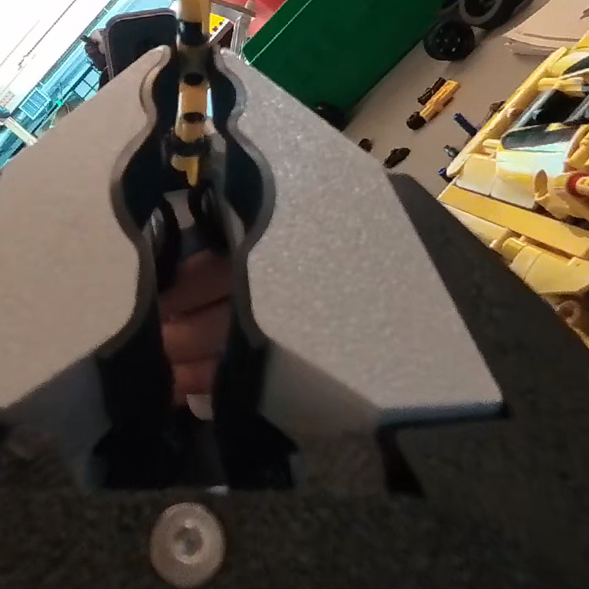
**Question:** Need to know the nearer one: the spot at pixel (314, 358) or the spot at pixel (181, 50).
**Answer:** The spot at pixel (314, 358)

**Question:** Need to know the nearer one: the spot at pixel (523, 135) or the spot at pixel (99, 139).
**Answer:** The spot at pixel (99, 139)

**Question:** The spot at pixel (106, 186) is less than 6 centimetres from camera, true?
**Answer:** No

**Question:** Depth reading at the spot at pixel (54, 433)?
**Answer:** 7.0 centimetres

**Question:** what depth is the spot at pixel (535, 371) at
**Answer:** 7.7 centimetres

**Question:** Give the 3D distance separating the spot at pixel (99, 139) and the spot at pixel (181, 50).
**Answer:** 4.2 centimetres

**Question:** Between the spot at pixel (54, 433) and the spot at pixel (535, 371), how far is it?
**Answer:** 5.2 centimetres

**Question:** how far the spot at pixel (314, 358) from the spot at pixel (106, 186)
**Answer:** 4.0 centimetres

